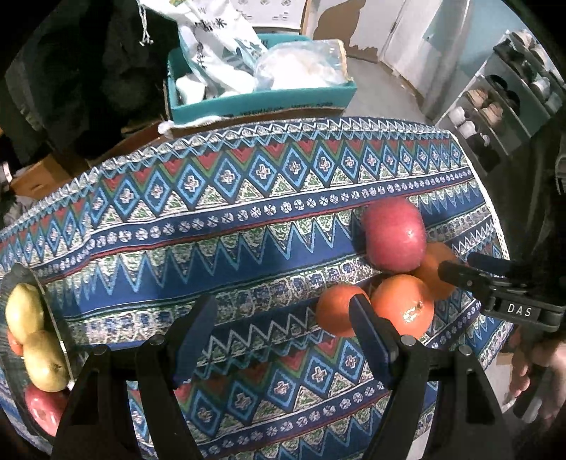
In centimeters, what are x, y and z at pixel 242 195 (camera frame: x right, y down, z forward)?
(-3.9, -4.3, 20.8)

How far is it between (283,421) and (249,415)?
1.27 inches

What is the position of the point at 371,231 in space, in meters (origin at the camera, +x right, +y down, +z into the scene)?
(0.081, -0.006, 0.182)

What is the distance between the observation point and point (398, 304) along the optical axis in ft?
0.505

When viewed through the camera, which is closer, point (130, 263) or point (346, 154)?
point (130, 263)

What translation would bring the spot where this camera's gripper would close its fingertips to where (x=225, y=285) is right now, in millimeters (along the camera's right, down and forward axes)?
(-48, 5, 47)

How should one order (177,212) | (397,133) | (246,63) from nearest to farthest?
(177,212), (397,133), (246,63)

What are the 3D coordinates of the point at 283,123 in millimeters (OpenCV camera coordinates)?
(2, -135, 230)

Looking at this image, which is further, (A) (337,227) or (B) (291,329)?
(A) (337,227)

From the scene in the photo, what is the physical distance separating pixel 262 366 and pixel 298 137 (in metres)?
0.232

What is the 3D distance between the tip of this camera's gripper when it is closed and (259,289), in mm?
60

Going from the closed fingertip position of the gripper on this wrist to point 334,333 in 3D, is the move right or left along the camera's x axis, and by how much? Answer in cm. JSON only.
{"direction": "right", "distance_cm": 4.3}

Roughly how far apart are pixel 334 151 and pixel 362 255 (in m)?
0.124

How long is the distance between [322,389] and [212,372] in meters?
0.100

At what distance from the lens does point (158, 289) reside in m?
0.159

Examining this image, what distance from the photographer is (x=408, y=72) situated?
3.327ft

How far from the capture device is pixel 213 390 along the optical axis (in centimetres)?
14.0

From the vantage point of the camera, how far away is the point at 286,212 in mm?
214

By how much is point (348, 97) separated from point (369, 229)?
32.2cm

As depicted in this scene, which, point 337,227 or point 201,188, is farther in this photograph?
point 337,227

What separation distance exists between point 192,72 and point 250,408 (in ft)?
1.742

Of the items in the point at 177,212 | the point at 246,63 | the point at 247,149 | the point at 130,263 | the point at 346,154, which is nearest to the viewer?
the point at 130,263

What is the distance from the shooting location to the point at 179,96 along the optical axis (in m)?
0.323

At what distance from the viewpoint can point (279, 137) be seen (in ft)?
0.717

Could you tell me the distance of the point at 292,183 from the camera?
221 millimetres

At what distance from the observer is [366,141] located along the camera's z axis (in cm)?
24.9

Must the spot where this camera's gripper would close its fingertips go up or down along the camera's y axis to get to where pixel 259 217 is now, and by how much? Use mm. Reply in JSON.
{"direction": "up", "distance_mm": 55}
